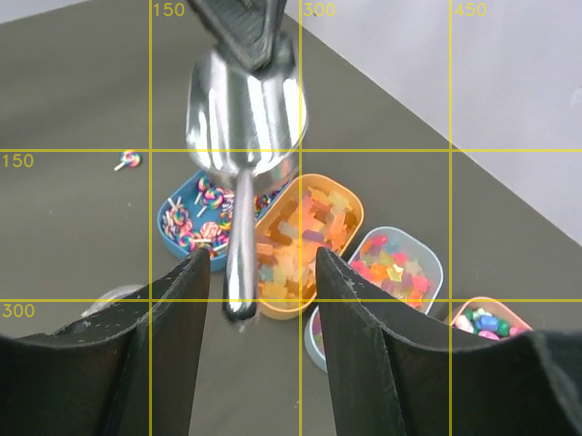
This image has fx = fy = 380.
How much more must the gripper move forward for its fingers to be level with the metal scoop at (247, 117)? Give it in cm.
7.2
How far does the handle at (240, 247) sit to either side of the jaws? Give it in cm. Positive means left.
0.7
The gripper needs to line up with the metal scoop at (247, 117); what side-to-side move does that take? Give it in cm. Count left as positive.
0.8
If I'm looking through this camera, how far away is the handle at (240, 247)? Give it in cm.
12.2
